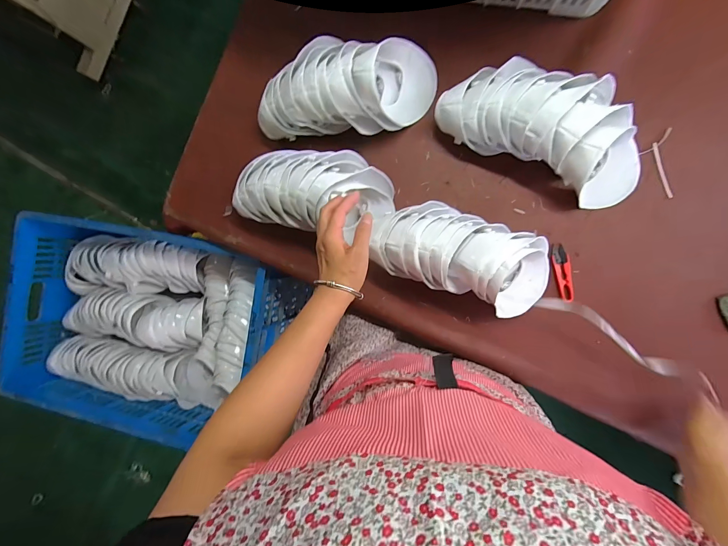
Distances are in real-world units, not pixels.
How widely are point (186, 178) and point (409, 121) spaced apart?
1.529 ft

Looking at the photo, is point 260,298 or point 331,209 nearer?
point 331,209

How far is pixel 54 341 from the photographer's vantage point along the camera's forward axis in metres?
0.925

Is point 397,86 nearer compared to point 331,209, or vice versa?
point 331,209

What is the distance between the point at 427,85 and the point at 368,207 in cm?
24.3

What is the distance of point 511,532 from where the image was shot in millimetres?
158

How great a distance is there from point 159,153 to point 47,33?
64.3 cm

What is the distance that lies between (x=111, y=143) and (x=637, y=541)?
79.19 inches

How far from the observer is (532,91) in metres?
0.478

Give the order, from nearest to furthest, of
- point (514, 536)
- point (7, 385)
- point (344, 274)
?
1. point (514, 536)
2. point (344, 274)
3. point (7, 385)

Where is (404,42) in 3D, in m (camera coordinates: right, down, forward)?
(0.068, -0.394, 0.560)

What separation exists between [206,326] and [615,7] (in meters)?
1.107

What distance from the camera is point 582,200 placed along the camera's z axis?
0.567 metres

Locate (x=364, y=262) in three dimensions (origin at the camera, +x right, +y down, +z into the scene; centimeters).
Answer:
(0.1, -1.3, 43.5)

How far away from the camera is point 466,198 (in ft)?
1.999

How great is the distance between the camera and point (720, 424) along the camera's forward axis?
1.510ft

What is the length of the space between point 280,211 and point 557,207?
48.5 centimetres

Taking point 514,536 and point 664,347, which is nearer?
point 514,536

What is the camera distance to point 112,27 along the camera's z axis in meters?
1.371

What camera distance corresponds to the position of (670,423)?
1.756 feet

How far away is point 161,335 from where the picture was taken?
851 mm

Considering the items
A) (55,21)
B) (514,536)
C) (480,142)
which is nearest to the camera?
(514,536)

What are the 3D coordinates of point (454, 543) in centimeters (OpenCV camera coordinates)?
(4.3, 12.8, 15.4)
